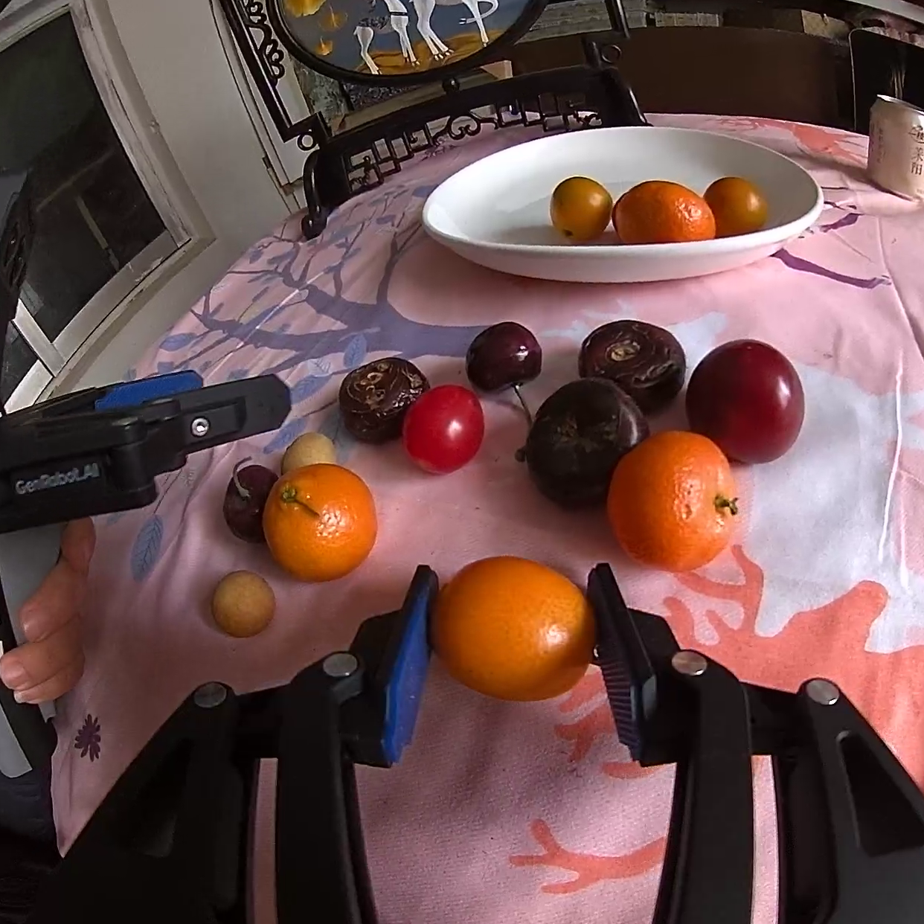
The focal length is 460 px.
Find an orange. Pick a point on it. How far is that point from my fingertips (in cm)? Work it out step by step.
Where the fingertips would meet: at (520, 588), depth ≈ 12.9 cm
Orange: at (512, 628), depth ≈ 9.5 cm
Forward = object depth - fingertip depth = 9.5 - 12.9 = -3.4 cm
Right of the fingertips ≈ -0.2 cm
Down from the fingertips ≈ 0.0 cm
Straight-line distance = √(forward² + right² + down²) = √((-3.4)² + (-0.2)² + 0.0²) = 3.4 cm
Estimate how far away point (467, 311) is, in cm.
23.0
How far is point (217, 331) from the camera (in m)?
0.34
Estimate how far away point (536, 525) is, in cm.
14.6
